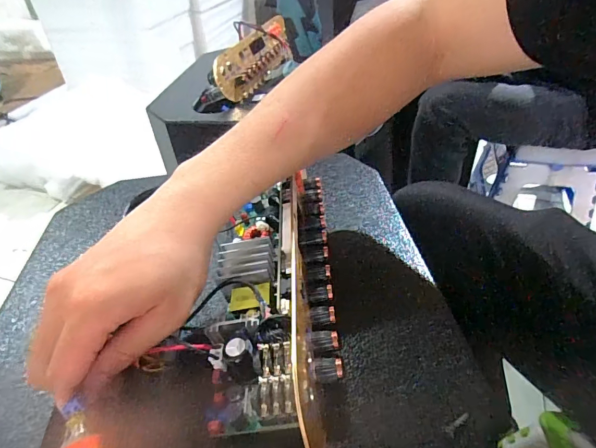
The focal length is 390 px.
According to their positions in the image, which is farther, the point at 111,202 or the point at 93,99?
the point at 93,99

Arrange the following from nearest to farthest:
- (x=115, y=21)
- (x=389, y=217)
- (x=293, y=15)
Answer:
(x=389, y=217) < (x=293, y=15) < (x=115, y=21)

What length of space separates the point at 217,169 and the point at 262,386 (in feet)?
0.439

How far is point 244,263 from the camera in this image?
28.9 centimetres

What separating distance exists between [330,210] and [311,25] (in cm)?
27.7

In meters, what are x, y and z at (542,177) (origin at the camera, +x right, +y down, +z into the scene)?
(0.654, -0.124, 1.064)

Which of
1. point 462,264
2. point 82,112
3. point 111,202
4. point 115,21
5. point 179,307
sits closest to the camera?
point 179,307

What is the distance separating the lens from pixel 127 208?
0.418m

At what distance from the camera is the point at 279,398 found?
0.201 metres

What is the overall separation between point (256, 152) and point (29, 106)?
6.771 feet

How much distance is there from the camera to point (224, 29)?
2.202 m

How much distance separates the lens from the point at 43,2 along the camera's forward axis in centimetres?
163.8

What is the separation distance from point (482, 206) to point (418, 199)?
8.4 centimetres

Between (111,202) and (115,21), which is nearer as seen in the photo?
(111,202)

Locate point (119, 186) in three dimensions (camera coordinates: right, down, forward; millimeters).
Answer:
(-206, -43, 444)

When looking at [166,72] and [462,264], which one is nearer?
[462,264]

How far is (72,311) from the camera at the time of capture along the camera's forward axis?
0.644ft

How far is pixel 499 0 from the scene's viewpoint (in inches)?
10.24

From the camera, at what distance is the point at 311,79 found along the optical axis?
27.6 cm

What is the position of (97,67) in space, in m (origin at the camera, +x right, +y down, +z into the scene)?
(-0.954, -0.744, 1.820)

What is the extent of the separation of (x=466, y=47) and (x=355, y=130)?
0.316ft

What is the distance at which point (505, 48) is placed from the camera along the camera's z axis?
27.5 centimetres

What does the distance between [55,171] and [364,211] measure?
1.402 m
